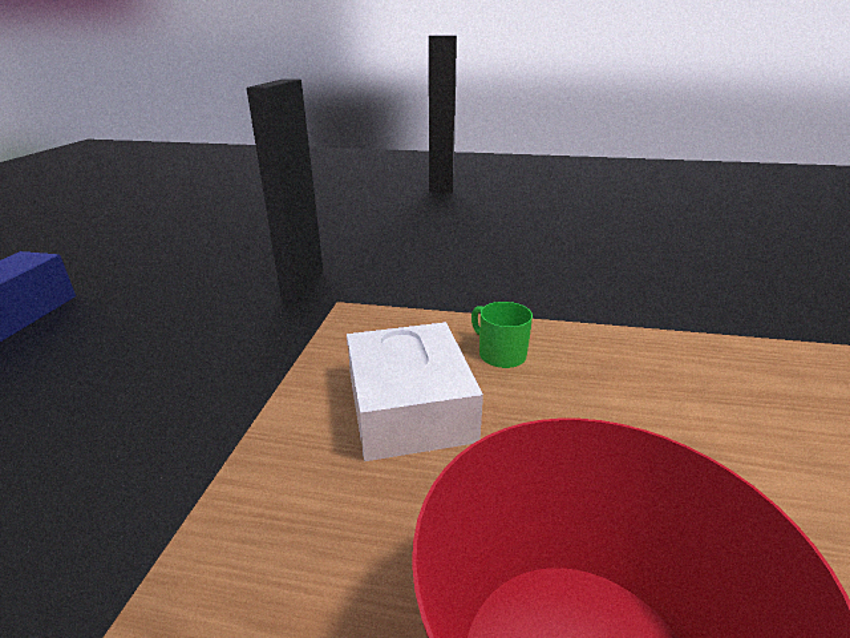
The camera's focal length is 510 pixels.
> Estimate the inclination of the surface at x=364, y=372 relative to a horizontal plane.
approx. 0 degrees
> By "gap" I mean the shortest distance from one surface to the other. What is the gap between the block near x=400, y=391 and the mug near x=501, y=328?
approx. 2 in
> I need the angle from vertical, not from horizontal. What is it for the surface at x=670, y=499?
approx. 13 degrees
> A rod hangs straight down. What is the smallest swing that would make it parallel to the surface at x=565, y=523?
approx. 15 degrees
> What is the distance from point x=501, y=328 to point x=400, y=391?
approx. 8 in
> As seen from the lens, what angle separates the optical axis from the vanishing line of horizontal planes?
approx. 30 degrees
